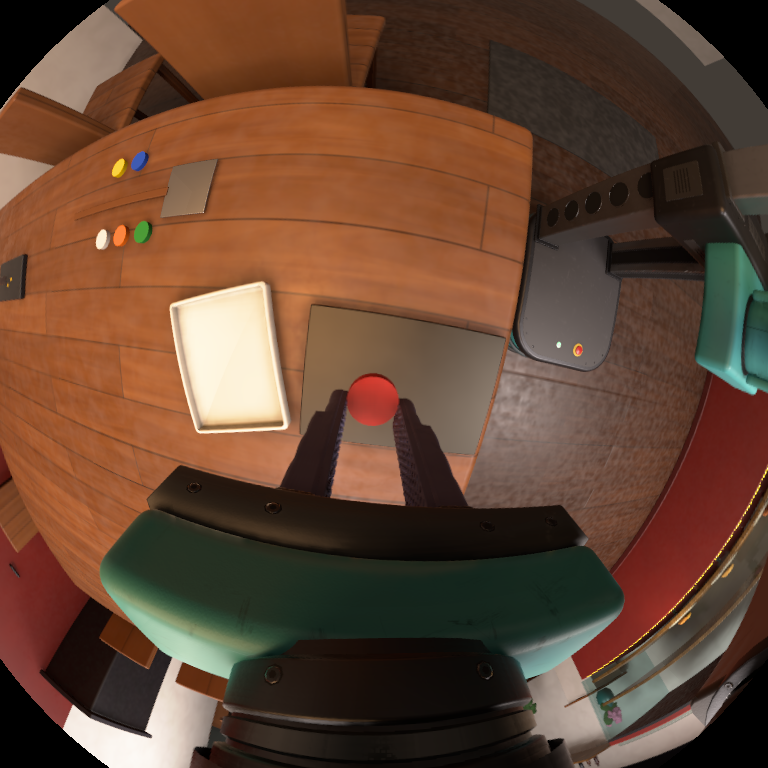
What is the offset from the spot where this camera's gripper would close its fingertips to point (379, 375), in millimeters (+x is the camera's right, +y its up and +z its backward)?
(6, 24, 11)

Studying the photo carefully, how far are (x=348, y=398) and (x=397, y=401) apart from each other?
0.034m

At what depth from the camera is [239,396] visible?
37.2 cm

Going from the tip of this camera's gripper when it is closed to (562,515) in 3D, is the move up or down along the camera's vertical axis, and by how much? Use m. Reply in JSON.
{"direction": "down", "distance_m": 0.025}

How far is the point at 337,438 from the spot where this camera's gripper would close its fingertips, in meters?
0.074

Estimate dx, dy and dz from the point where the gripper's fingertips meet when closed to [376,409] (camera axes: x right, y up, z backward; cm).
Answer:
(0.4, 0.1, 1.0)

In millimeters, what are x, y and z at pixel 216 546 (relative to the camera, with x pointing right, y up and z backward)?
(-36, -35, -47)

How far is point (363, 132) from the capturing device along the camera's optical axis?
280 millimetres

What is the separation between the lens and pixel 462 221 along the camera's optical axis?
0.323 metres

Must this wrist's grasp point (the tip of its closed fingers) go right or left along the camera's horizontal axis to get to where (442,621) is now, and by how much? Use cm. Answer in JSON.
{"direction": "right", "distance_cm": 2.1}

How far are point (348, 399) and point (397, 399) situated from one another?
3.4 cm

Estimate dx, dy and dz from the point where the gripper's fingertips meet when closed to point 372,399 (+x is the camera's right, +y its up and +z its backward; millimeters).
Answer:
(2, 8, 13)

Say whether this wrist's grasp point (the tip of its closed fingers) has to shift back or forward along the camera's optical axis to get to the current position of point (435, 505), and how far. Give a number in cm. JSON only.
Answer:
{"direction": "back", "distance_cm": 11.3}

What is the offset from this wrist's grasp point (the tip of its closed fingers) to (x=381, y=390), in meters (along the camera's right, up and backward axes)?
(0.008, 0.014, 0.014)

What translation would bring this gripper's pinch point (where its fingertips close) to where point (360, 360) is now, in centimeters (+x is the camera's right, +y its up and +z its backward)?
(-2.0, 4.8, -15.0)

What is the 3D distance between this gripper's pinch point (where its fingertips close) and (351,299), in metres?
0.192

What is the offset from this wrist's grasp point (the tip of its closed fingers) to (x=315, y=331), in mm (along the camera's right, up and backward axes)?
(-76, 84, -137)

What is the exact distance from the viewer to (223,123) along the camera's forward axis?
0.831 feet

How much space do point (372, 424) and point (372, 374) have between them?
0.035 metres

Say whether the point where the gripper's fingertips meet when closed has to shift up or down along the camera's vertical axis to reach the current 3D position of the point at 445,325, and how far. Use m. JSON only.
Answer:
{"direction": "up", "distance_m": 0.093}
